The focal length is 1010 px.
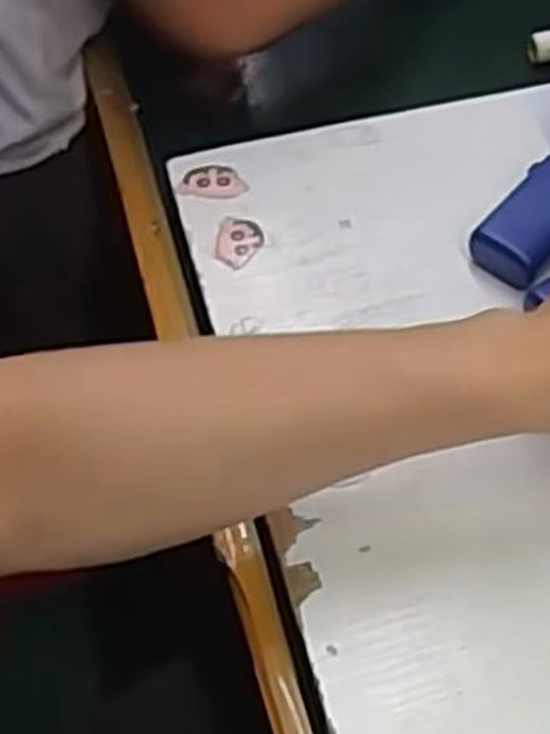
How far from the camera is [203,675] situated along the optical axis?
645 mm

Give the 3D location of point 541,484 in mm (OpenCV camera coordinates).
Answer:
(128, 56, 473)

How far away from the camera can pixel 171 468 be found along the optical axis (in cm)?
39.0

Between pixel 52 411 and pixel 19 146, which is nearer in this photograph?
pixel 52 411

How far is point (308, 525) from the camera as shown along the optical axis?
0.475 m

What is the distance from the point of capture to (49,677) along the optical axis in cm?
64.1

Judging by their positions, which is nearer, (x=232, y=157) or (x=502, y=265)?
(x=502, y=265)

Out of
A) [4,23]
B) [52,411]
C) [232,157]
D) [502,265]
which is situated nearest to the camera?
[52,411]

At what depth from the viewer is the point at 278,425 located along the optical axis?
39.7cm

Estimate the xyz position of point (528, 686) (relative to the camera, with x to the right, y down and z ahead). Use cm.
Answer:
(10.8, 13.7, 42.0)

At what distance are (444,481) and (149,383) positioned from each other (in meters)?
0.164

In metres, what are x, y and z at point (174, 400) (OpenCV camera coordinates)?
(-0.038, 0.013, 0.393)

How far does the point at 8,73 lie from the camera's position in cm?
74.5

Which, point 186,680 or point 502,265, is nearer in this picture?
point 502,265

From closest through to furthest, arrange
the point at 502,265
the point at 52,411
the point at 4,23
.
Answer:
the point at 52,411
the point at 502,265
the point at 4,23

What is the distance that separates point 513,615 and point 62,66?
0.548m

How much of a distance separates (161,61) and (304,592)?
16.88 inches

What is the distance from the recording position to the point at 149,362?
1.310 feet

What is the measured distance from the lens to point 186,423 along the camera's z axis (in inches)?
15.44

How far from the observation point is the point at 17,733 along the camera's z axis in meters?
0.614

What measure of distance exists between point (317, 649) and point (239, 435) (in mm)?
112

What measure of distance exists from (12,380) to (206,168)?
10.93 inches

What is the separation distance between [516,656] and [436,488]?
0.292 ft
